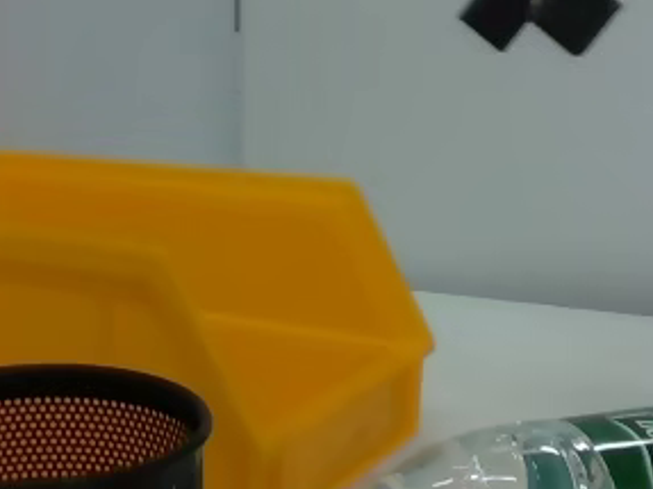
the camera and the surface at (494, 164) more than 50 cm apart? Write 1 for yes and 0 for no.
1
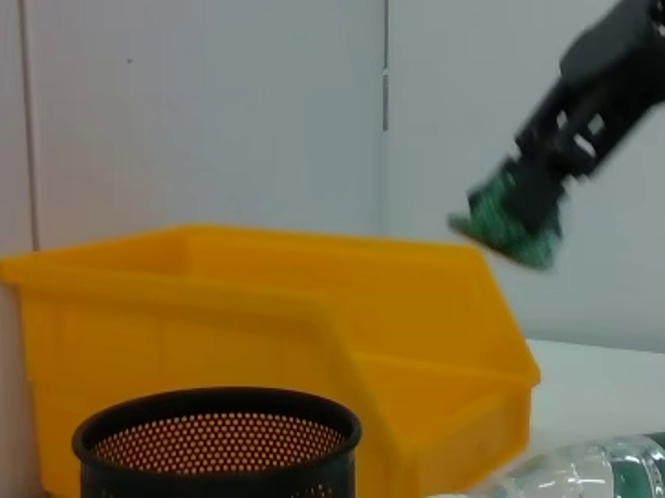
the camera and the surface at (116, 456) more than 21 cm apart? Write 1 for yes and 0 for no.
1
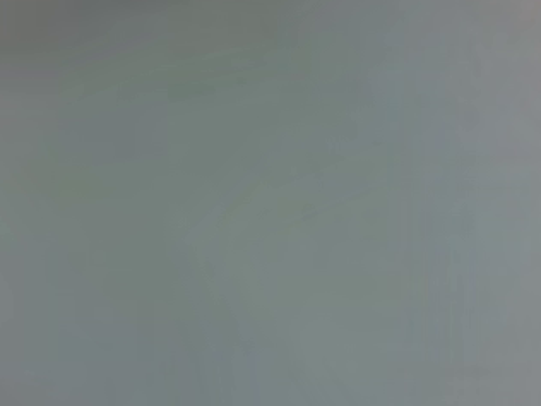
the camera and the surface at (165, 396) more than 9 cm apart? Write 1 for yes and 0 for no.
1
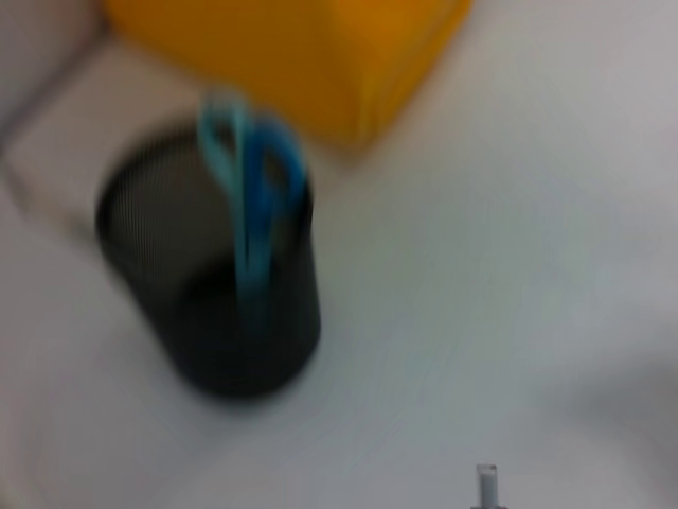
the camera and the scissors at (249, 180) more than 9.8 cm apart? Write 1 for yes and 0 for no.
1
